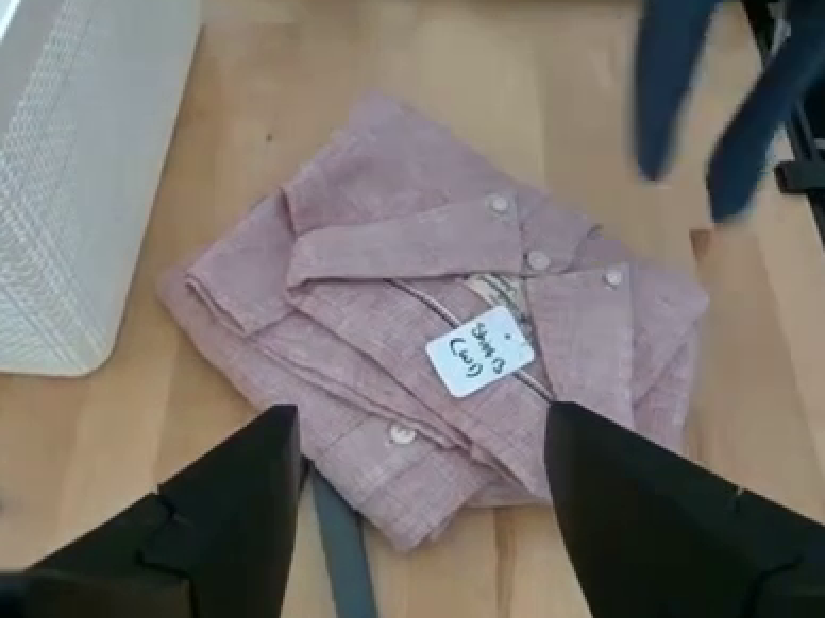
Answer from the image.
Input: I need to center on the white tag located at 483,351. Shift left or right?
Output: Right
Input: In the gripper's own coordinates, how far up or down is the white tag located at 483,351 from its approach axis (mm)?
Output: Down by 92 mm
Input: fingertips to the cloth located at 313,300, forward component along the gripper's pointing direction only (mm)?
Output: 256 mm
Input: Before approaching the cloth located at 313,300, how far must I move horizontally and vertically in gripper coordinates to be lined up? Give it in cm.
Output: Left by 3.3 cm and down by 6.9 cm
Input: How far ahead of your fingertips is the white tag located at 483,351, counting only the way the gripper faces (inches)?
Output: 9.5 in
